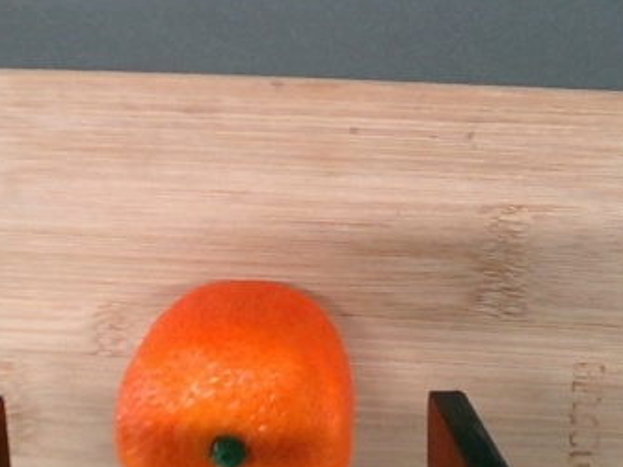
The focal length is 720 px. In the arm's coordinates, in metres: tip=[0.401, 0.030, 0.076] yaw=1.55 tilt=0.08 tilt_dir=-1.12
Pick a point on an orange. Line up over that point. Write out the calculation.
Orange: at (237, 400)
Where the gripper would land: (227, 416)
Gap right in the picture ≈ 0.003 m
Gap up in the picture ≈ 0.003 m
Picture right, in the arm's axes = (cos(yaw), sin(yaw)) = (cos(1.55), sin(1.55)) = (0.021, 1.000)
Picture up, in the arm's axes = (-sin(yaw), cos(yaw)) = (-1.000, 0.021)
Move = gap right × picture right + gap up × picture up = 0.003 × (0.021, 1.000) + 0.003 × (-1.000, 0.021) = (-0.003, 0.003) m
Target = tip + move = (0.401, 0.030) + (-0.003, 0.003) = (0.398, 0.033) m
Length of the move = √((-0.003)² + 0.003²) = 0.004 m
Lined up to begin with (within 0.02 m)? 0.004 < 0.02, so yes
